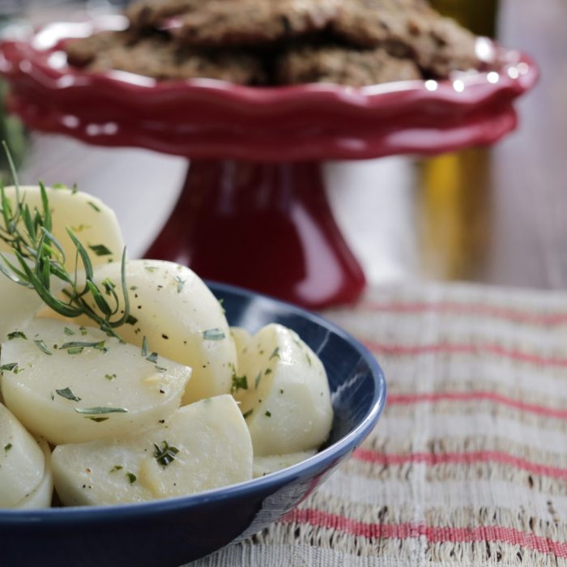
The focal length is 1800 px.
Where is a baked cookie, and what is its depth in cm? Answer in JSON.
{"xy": [160, 59], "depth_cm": 77.7}
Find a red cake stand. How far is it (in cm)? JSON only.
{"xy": [258, 152], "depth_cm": 73.8}
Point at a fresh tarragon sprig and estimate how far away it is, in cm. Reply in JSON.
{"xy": [36, 240], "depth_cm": 59.2}
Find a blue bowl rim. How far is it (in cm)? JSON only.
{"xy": [23, 515], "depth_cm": 52.5}
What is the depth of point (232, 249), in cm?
82.3
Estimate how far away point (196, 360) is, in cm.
58.5
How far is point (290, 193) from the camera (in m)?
0.827
